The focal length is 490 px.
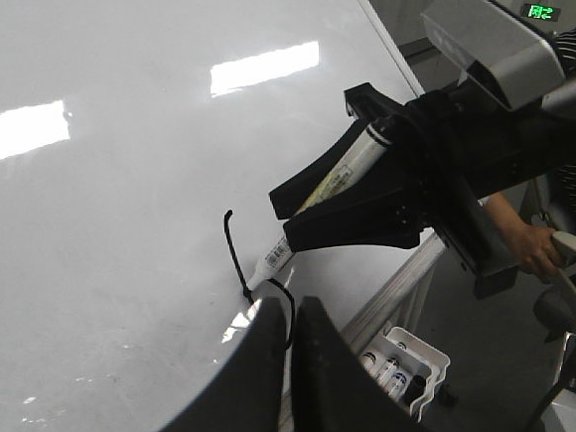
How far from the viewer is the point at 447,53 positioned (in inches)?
9.84

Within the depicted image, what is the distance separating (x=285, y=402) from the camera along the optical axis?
95mm

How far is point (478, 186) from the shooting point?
0.273 m

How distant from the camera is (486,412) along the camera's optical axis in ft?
4.322

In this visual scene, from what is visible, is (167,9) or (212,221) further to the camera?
(167,9)

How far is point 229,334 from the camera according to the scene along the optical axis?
0.941 feet

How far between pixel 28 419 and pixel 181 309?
3.38 inches

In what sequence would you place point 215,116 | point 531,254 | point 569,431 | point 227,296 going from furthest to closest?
1. point 531,254
2. point 569,431
3. point 215,116
4. point 227,296

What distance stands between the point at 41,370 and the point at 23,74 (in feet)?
0.495

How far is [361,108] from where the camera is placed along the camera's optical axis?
32.5 centimetres

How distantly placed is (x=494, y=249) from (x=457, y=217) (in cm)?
2.4

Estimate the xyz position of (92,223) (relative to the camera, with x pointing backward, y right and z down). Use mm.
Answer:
(-258, -102, 4)

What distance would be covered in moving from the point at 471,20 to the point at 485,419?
1310mm

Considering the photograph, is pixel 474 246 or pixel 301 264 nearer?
pixel 474 246

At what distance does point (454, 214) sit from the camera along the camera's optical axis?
0.253 meters

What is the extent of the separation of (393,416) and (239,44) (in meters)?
0.361

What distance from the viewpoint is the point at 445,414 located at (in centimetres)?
129.3

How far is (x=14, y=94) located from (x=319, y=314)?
8.95 inches

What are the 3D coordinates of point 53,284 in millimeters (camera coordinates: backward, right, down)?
(-236, -111, 32)

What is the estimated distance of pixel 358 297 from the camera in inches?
14.47

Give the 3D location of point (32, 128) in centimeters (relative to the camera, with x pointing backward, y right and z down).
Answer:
(-25.4, -13.2, -4.5)

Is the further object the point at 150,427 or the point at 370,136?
the point at 370,136

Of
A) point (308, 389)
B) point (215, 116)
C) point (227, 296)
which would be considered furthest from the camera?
point (215, 116)
